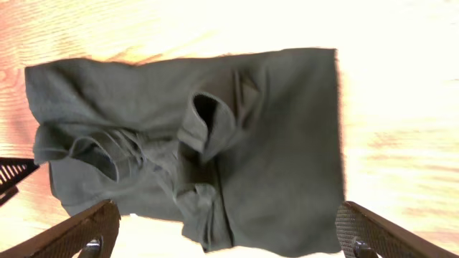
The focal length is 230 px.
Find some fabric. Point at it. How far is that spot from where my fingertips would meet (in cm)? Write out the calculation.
Where the fingertips would meet: at (227, 213), depth ≈ 9.5 cm
Fabric: at (196, 139), depth ≈ 19.0 cm
Forward = object depth − fingertip depth = 19.0 − 9.5 = 9.5 cm
Right of the fingertips ≈ -2.5 cm
Down from the fingertips ≈ -2.6 cm
Total distance = √(forward² + right² + down²) = √(9.5² + (-2.5)² + (-2.6)²) = 10.2 cm
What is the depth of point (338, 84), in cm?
19.5
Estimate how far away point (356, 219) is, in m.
0.08
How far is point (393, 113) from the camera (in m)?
0.18
